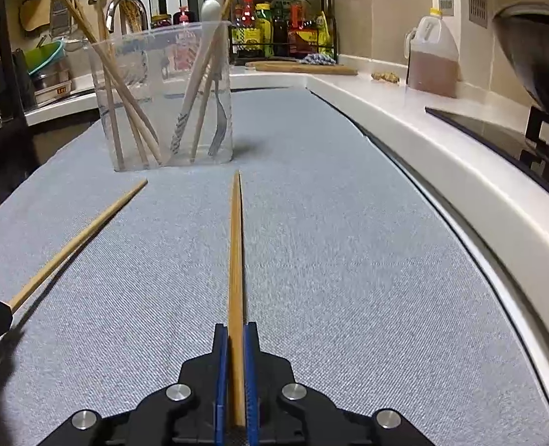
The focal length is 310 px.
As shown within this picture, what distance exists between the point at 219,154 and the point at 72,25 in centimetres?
133.0

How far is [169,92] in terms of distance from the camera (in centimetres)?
28.5

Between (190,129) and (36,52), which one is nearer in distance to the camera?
(190,129)

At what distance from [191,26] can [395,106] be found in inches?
11.41

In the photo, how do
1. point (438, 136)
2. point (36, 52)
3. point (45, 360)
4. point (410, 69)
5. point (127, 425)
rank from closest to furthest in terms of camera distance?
point (127, 425) → point (45, 360) → point (438, 136) → point (410, 69) → point (36, 52)

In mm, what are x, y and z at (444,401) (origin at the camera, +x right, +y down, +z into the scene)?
(82, 78, 107)

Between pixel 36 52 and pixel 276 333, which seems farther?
pixel 36 52

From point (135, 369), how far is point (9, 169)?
96.5 centimetres

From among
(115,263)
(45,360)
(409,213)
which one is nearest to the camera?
(45,360)

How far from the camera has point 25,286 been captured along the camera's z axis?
0.14 meters

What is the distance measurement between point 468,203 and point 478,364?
129mm

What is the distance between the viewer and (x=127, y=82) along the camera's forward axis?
0.27 metres

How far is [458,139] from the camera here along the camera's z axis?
10.92 inches

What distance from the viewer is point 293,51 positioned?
104.3 cm

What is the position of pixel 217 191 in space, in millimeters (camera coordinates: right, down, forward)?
(-50, -28, 266)

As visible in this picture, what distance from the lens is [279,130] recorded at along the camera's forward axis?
1.380 ft

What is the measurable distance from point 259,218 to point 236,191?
47 millimetres

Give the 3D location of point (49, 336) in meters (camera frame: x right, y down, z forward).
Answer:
(-0.124, 0.060, 0.127)

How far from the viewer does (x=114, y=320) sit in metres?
0.14

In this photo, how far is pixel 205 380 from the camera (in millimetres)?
80

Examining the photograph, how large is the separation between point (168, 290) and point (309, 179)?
175 mm

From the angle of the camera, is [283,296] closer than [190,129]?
Yes

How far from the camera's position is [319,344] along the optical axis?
0.14 meters
